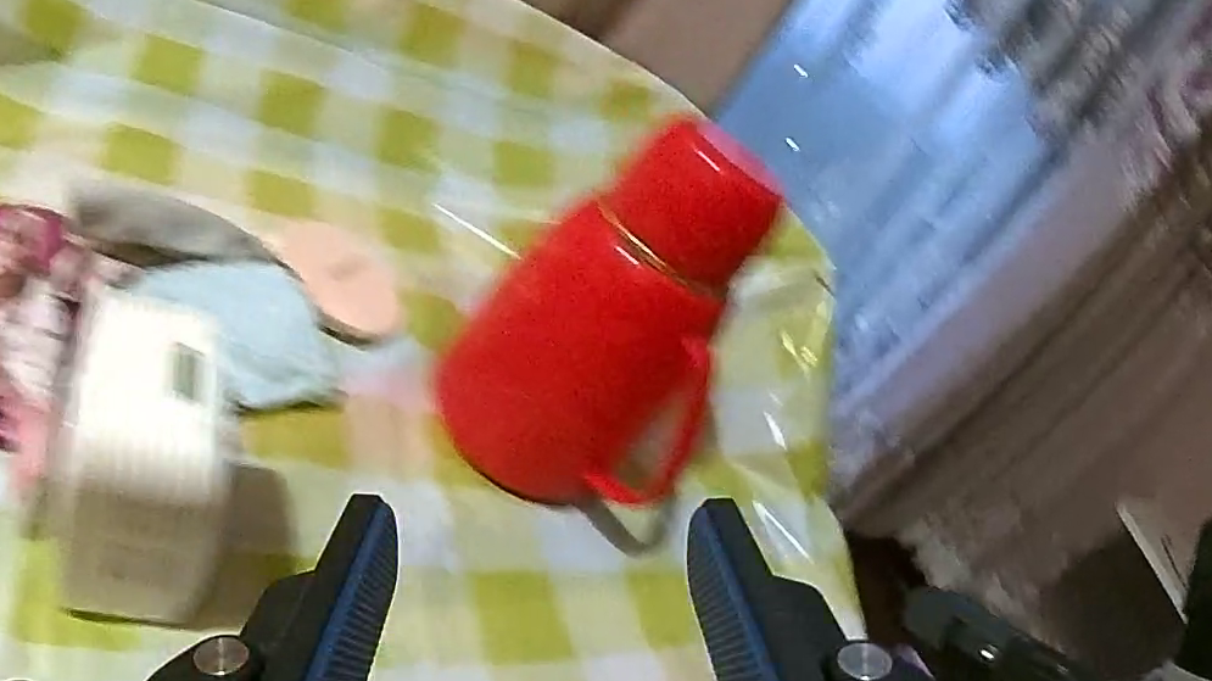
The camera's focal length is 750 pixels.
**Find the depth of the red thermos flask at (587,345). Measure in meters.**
0.392 m

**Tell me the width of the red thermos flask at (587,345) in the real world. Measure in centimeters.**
12.2 cm

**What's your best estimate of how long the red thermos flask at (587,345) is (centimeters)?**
23.2 cm

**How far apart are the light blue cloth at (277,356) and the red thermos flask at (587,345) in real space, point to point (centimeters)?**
16.5 cm

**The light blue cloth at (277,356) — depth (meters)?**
0.385 m

